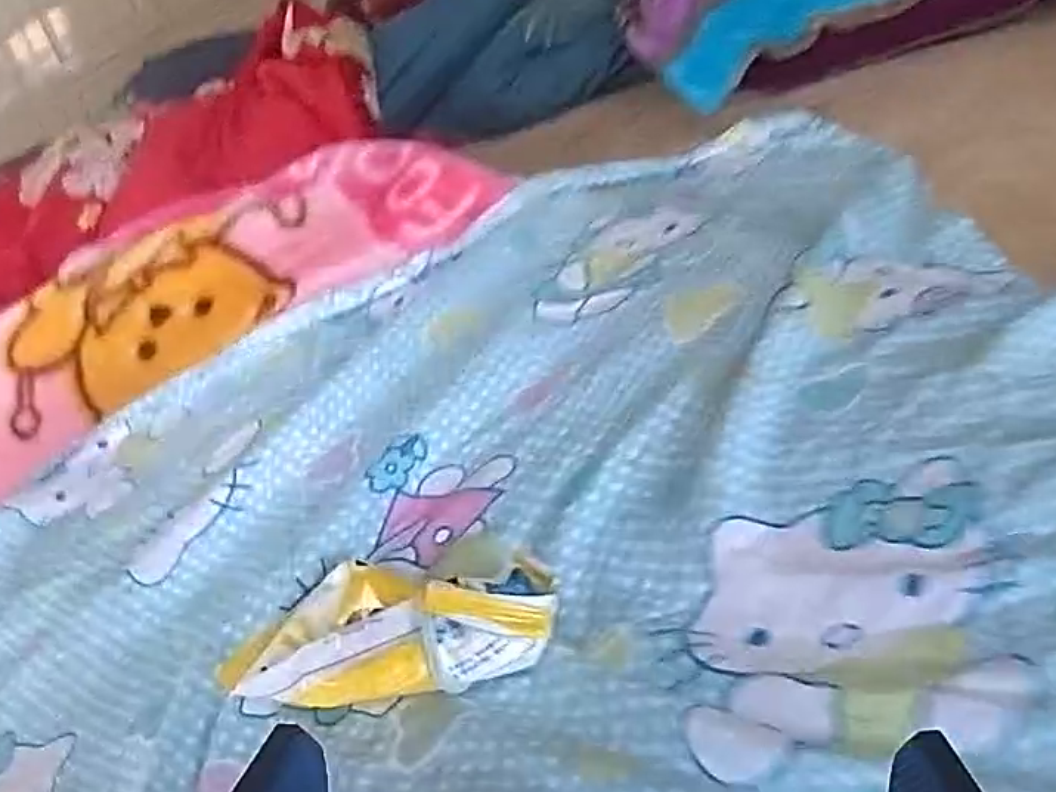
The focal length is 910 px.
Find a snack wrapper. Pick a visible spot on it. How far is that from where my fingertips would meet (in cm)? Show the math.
Where the fingertips would meet: pixel (616, 762), depth ≈ 12.9 cm
Snack wrapper: pixel (374, 633), depth ≈ 28.0 cm
Ahead = object depth - fingertip depth = 28.0 - 12.9 = 15.1 cm
Right of the fingertips ≈ -7.6 cm
Down from the fingertips ≈ 0.2 cm
Total distance = sqrt(ahead^2 + right^2 + down^2) = sqrt(15.1^2 + (-7.6)^2 + 0.2^2) = 16.9 cm
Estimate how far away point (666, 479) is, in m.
0.31
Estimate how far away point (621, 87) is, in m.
0.79
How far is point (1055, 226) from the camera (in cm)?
37.7
